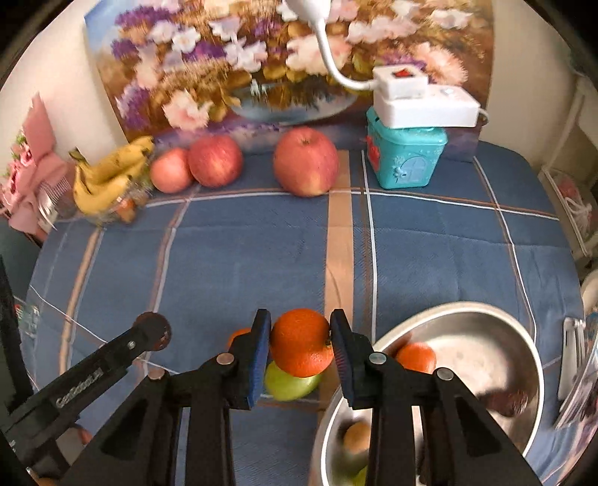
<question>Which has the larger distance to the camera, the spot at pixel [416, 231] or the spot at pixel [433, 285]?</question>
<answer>spot at pixel [416, 231]</answer>
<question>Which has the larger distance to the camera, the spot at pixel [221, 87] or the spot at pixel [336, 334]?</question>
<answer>spot at pixel [221, 87]</answer>
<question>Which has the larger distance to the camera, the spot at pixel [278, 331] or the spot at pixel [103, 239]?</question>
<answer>spot at pixel [103, 239]</answer>
